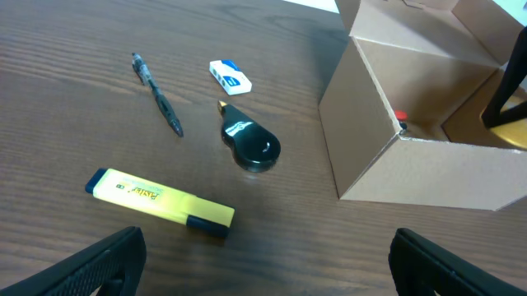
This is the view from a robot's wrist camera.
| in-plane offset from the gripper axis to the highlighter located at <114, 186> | Left by 117 mm, then down by 45 mm. |
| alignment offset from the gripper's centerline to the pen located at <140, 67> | Left by 145 mm, then up by 22 mm. |
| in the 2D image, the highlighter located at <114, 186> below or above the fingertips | Above. |
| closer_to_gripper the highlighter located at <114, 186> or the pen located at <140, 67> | The highlighter. |
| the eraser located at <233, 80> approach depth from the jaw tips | 247 mm. |
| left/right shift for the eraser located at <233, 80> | Left by 38 mm. |
